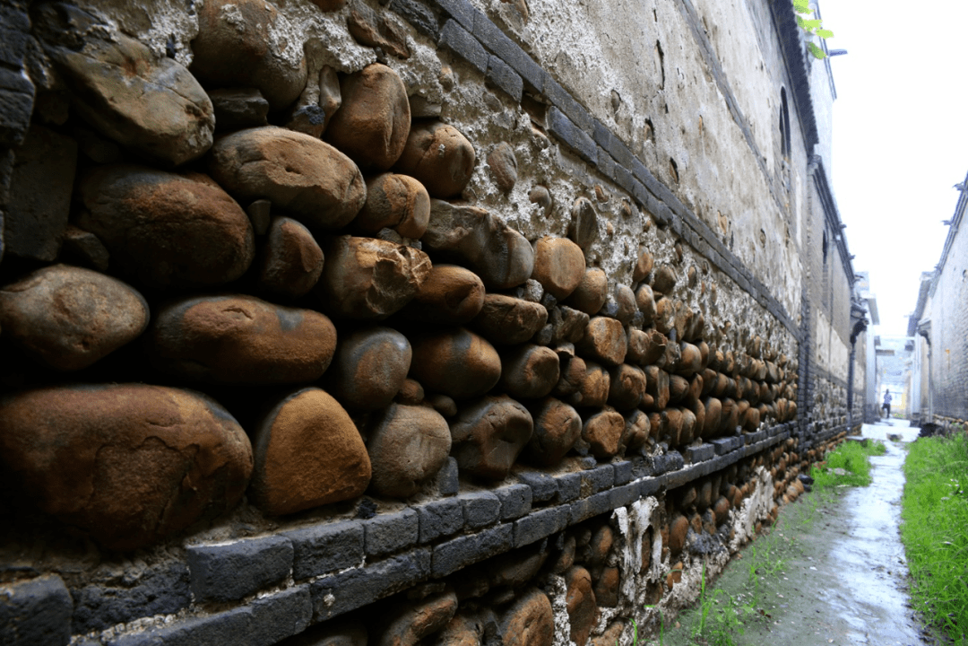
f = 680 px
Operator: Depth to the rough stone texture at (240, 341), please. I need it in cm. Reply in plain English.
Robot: From the lens, the rough stone texture at (240, 341) is about 79.4cm away.
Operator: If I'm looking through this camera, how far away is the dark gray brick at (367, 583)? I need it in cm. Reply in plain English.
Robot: In this image, the depth of the dark gray brick at (367, 583) is roughly 94.2cm.
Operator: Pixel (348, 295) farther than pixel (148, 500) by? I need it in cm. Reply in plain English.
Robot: From the viewpoint, pixel (348, 295) is farther than pixel (148, 500) by approximately 21.7cm.
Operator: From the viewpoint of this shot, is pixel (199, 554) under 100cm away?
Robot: yes
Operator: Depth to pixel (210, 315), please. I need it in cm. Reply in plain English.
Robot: The camera is separated from pixel (210, 315) by 77.2cm.
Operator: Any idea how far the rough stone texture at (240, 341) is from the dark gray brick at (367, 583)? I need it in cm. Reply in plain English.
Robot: The real-world distance between the rough stone texture at (240, 341) and the dark gray brick at (367, 583) is approximately 39.1cm.
